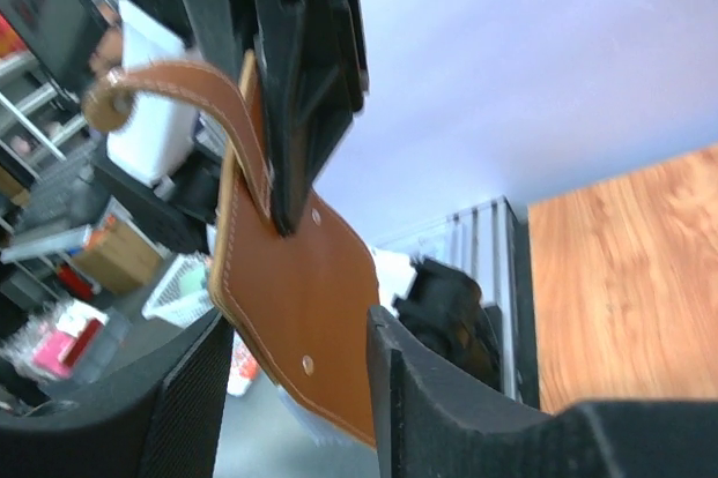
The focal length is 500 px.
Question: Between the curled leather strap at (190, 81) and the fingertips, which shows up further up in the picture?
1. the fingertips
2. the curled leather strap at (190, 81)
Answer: 2

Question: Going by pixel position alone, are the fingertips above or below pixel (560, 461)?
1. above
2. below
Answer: 1

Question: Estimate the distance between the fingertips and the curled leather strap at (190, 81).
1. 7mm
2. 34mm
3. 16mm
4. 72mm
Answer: 4

